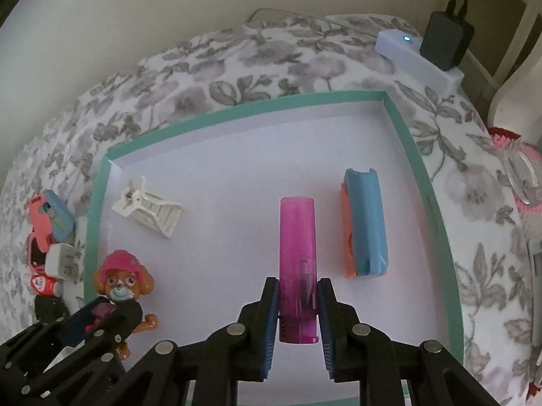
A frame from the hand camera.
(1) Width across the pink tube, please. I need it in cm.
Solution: 1.9 cm
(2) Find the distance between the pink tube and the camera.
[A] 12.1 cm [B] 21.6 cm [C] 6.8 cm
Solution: A
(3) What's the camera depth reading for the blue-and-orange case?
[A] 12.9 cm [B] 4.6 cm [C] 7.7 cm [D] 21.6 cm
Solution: A
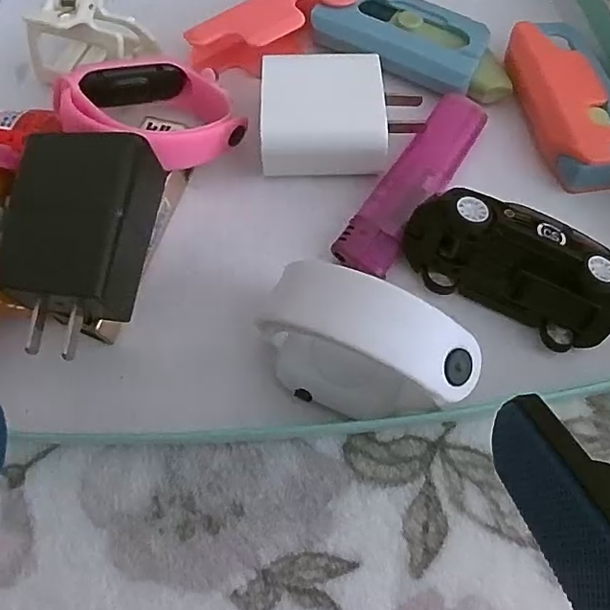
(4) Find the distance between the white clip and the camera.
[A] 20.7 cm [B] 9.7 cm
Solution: A
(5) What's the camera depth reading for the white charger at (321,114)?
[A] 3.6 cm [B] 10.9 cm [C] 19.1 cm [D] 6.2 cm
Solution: C
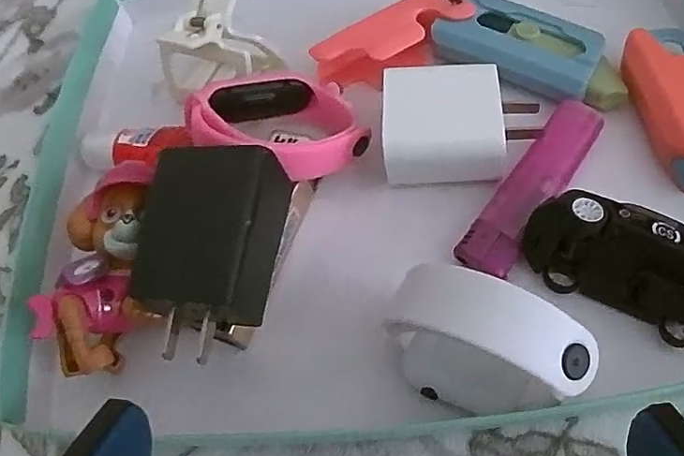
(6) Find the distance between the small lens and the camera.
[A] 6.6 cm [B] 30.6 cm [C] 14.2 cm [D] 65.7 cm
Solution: C
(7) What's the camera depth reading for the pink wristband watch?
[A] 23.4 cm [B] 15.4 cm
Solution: A
